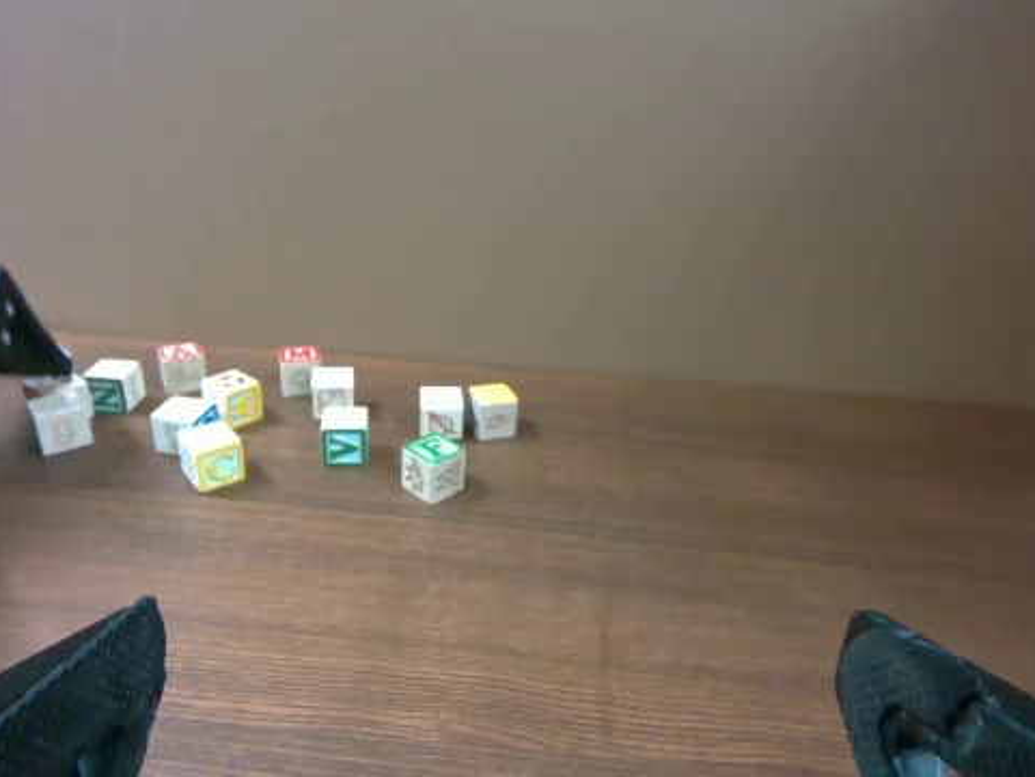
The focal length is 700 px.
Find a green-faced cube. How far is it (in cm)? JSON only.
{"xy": [343, 419], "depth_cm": 47.0}
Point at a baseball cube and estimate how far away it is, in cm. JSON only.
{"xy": [229, 387], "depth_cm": 49.4}
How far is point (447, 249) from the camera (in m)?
0.598
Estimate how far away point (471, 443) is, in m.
0.509
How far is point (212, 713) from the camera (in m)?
0.292
